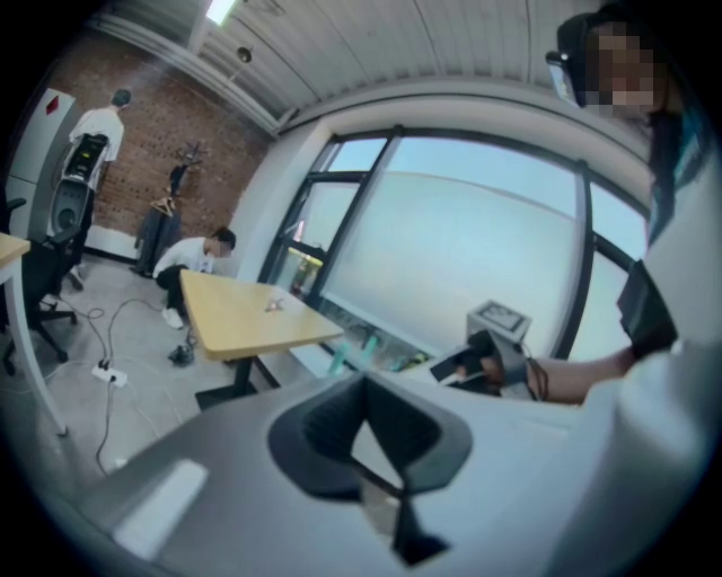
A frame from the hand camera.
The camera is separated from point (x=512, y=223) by 895 millimetres.
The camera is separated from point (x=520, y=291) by 834 millimetres.
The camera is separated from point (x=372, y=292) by 1304 millimetres.
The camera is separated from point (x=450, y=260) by 1063 millimetres.
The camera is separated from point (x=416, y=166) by 1306 millimetres.
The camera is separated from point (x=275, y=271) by 2060 millimetres.
